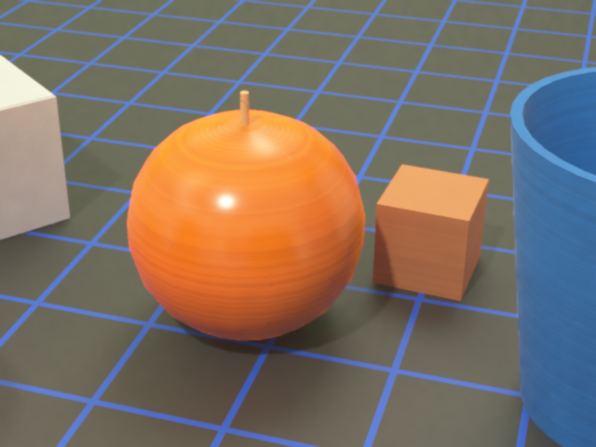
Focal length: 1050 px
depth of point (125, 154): 17.4 inches
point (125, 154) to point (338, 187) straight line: 6.4 inches
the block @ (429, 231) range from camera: 13.4 inches
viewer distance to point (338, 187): 11.9 inches
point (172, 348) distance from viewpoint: 12.8 inches
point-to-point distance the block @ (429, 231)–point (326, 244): 2.2 inches
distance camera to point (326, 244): 11.7 inches
